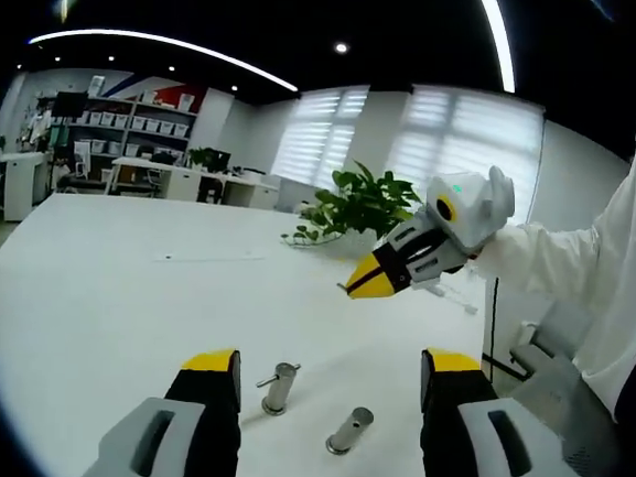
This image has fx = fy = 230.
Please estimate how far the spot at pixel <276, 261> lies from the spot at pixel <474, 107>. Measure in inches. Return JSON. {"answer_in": 108}
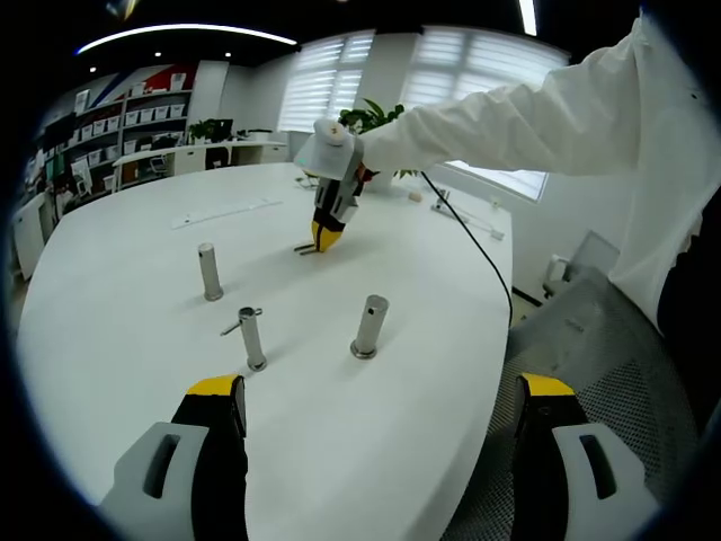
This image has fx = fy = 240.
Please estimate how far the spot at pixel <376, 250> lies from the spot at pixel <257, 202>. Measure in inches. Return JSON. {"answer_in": 14}
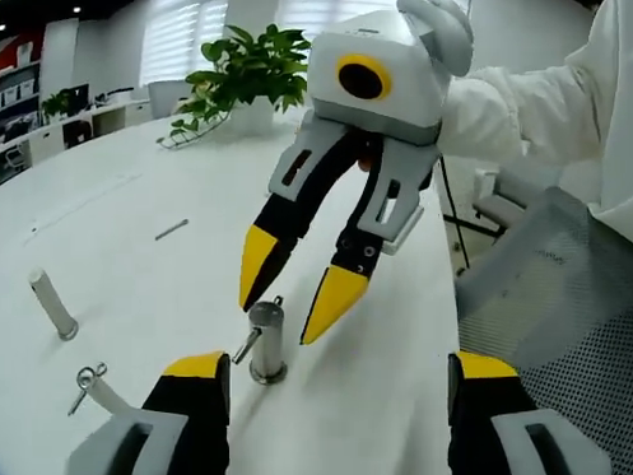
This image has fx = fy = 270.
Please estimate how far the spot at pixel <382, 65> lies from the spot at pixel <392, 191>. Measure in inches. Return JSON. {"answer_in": 3}
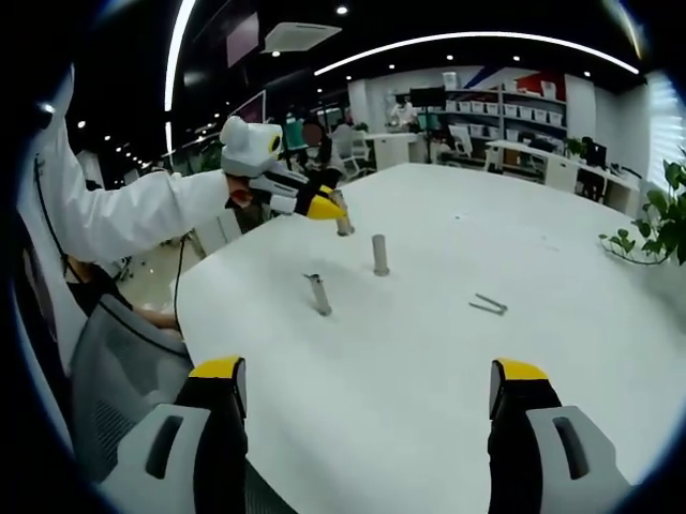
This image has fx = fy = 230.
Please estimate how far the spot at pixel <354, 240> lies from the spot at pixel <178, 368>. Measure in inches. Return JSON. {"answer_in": 16}
